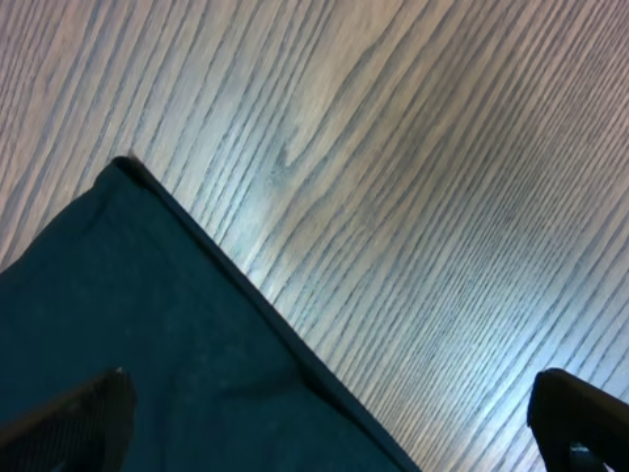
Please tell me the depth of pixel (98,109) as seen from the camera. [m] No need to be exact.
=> 0.22
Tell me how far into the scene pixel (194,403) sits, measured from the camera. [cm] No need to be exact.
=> 25
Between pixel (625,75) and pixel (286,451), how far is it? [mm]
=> 272
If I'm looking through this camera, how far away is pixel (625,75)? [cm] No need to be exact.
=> 20
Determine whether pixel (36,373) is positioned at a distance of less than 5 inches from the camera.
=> No
